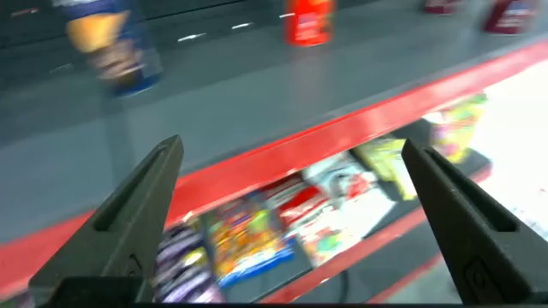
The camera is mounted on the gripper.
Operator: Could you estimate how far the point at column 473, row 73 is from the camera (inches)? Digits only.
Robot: 15
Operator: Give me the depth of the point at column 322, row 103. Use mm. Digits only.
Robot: 340
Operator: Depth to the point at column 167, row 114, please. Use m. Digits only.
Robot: 0.35
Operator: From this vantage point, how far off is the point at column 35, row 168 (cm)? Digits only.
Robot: 29
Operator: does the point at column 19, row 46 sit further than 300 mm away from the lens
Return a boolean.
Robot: True
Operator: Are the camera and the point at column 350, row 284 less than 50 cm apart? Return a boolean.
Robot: False
